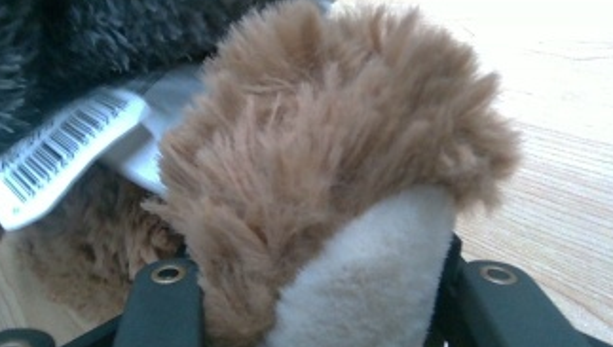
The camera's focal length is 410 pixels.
### how far the spot at (19, 308) from the brown teddy at (317, 175)
I need it in mm. Reply in plain English.
Looks like 218mm.

### How much is the distance from the spot at (564, 270) to the spot at (270, 95)? I need it in mm. Reply in plain English.
They're about 128mm apart.

### What's the distance to the brown teddy at (317, 175) from the camera position? I need it in mm. Reply in plain English.
That's 68mm.

### Estimate the camera's range to the spot at (74, 38). I need it in mm. Reply in plain English.
It's roughly 108mm from the lens.

### How far back from the spot at (270, 95) is the spot at (19, 308) along the optical axis? I need it in mm. Reply in plain English.
Just about 131mm.

### Out of the spot at (564, 270) and the spot at (260, 158), which one is the farther away? Reply in plain English.
The spot at (564, 270) is further.

### Looking at this photo, is the spot at (558, 8) farther from the camera than the spot at (128, 50)? Write 1 for yes and 0 for no.
1

